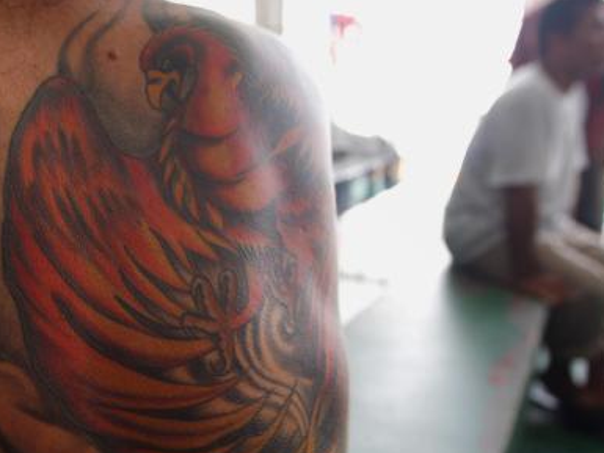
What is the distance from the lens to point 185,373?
22.4 inches

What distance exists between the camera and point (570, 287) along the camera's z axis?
8.10 ft

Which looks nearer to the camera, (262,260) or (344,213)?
(262,260)

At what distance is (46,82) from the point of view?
1.81ft

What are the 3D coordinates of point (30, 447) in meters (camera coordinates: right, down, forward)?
(-0.22, 0.18, 0.50)

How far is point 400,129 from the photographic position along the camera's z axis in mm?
4622

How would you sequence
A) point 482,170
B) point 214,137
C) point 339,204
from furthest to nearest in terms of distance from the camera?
point 339,204 > point 482,170 > point 214,137

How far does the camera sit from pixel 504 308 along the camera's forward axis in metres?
2.41

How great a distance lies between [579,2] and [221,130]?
7.26ft

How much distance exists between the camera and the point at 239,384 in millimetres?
597

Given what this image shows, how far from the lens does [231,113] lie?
2.04 ft

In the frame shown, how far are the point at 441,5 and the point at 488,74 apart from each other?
50 cm

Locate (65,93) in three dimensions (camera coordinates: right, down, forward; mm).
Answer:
(-202, -116, 556)

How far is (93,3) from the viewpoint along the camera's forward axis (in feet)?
2.03

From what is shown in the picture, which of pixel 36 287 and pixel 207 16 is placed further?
pixel 207 16

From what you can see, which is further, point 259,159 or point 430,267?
point 430,267

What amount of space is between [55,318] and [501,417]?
4.55ft

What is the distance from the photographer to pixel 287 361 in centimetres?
64

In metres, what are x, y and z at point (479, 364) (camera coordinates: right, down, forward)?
(0.46, 0.38, 1.97)

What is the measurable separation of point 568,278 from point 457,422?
3.31ft

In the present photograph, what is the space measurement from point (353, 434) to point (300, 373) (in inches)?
37.6

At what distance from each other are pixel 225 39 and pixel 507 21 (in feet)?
10.4

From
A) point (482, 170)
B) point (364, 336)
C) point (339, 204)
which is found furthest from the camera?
point (339, 204)
